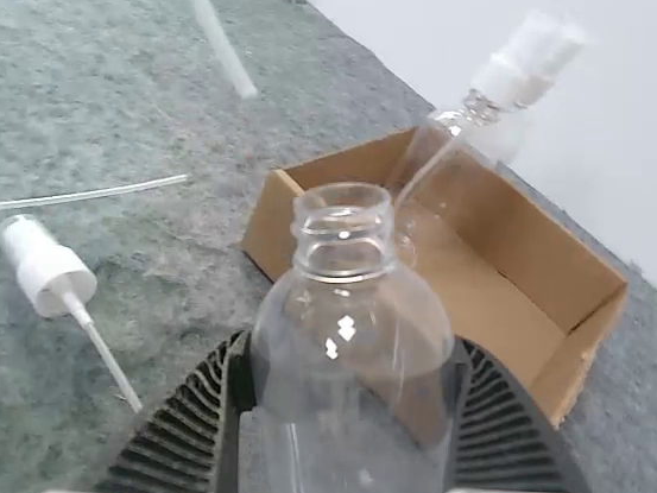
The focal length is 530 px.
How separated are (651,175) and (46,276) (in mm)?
395

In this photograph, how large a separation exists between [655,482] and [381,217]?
0.251m

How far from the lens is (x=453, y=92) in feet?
1.547

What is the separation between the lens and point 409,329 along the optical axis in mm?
110

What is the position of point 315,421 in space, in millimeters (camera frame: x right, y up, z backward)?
(-3, -36, -112)

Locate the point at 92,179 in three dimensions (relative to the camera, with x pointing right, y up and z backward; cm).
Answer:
(-11.2, 3.2, -25.9)

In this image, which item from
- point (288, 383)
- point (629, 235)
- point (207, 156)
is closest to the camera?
point (288, 383)

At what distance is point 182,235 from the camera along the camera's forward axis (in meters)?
0.258

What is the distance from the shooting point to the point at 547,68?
9.90 inches

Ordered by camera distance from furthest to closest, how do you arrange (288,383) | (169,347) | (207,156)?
(207,156)
(169,347)
(288,383)

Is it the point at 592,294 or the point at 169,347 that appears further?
the point at 592,294

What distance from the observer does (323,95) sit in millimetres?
418

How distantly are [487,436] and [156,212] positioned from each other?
0.208m

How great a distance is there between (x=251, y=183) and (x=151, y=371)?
12.9 cm

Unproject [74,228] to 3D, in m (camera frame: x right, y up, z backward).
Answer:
(-0.110, 0.008, -0.237)

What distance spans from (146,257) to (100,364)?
0.181ft

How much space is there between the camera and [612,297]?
0.965 feet

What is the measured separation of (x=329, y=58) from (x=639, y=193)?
272 millimetres

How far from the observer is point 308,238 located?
0.110 meters

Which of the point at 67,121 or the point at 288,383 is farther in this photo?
the point at 67,121

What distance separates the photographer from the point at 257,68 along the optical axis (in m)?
0.400

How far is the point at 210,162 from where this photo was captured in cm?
30.1
